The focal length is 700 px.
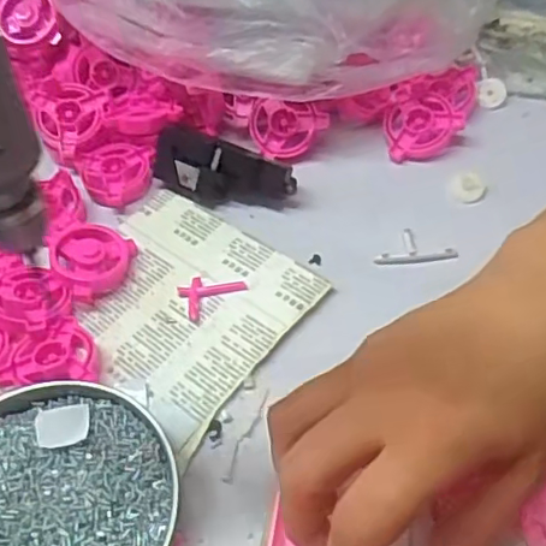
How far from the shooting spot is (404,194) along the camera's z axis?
47.0 centimetres

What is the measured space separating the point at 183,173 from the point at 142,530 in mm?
236

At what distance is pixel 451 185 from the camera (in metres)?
0.469

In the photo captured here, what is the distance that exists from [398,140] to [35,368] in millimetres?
284

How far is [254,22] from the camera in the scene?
478 mm

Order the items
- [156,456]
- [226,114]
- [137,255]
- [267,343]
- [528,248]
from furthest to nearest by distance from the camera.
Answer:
1. [226,114]
2. [137,255]
3. [267,343]
4. [156,456]
5. [528,248]

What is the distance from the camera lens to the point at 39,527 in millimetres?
338

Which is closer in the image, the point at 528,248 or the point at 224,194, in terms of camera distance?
the point at 528,248

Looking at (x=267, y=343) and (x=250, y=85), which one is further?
(x=250, y=85)

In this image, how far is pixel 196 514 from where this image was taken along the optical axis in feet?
1.142

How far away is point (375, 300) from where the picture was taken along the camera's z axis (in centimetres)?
42.1

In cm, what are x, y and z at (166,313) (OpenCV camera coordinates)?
(-6.5, 2.5, 42.6)

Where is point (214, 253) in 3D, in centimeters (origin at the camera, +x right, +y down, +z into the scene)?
(-3.8, -1.3, 45.2)

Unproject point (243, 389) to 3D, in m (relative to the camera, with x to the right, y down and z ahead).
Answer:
(-0.016, 0.065, 0.388)

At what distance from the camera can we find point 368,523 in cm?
22.6

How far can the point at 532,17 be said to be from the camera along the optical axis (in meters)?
0.549

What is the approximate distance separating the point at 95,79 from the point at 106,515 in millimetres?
314

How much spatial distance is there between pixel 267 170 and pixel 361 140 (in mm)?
86

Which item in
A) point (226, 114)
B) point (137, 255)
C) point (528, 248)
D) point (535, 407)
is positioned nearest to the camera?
point (535, 407)

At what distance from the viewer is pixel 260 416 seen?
1.240ft

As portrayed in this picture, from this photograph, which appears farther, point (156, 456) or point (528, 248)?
point (156, 456)

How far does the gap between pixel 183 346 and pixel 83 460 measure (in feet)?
0.286

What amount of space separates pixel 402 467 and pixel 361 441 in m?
0.020
